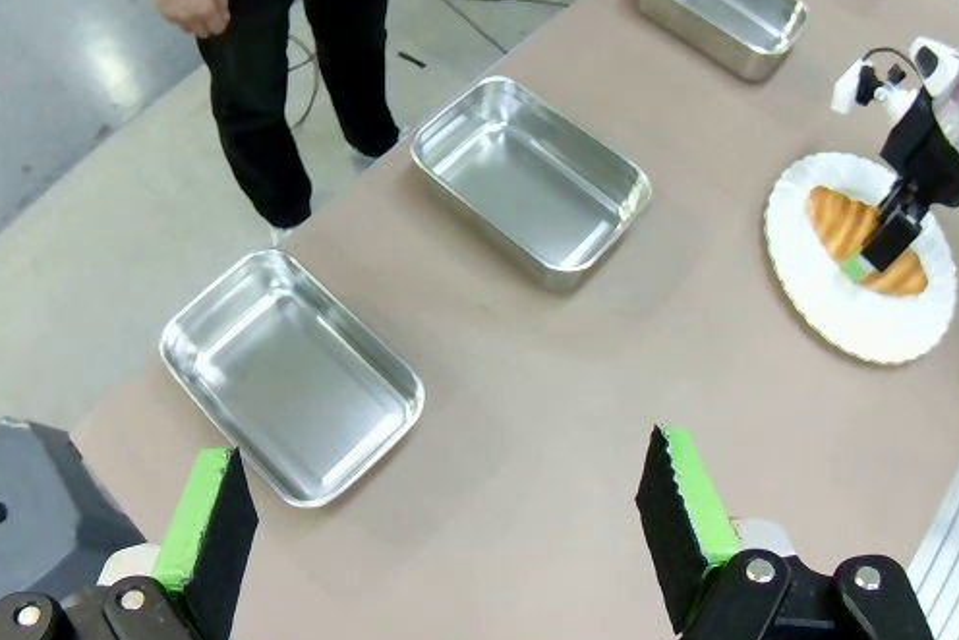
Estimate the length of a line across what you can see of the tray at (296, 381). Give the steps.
Real size ~ 12.9 cm
Edge pixels: (228, 437), (351, 314)
Size in pixels = sqrt((351 - 228)**2 + (437 - 314)**2) = 174 px
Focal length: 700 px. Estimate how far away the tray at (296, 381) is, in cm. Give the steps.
Distance = focal length * real size / size in pixels = 700 * 12.9 / 174 = 51.9 cm
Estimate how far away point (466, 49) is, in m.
1.910
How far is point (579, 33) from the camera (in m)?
0.702
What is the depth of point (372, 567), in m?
0.480
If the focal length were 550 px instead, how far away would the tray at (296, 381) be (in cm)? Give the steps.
Distance = focal length * real size / size in pixels = 550 * 12.9 / 174 = 40.8 cm
